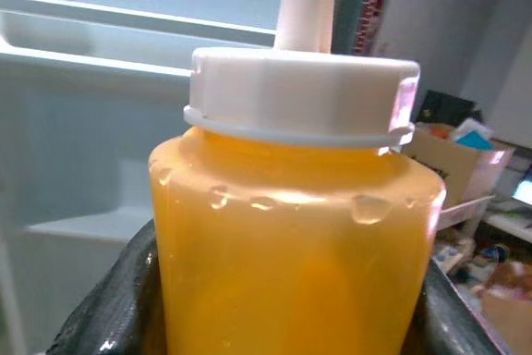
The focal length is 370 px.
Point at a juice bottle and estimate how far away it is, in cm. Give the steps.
Position in the image: (258, 351)
Edges: (157, 235), (438, 213)
Span in the image = sqrt((438 - 157)^2 + (235 - 213)^2) = 282 px
Physical span: about 4.7 cm
Distance from the camera = focal length * physical span / span in the image = 370 * 4.7 / 282 = 6.2 cm
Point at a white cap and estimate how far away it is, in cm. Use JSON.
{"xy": [283, 96], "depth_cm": 5.6}
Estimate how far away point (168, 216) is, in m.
0.06
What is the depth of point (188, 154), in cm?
6.3
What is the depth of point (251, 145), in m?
0.06
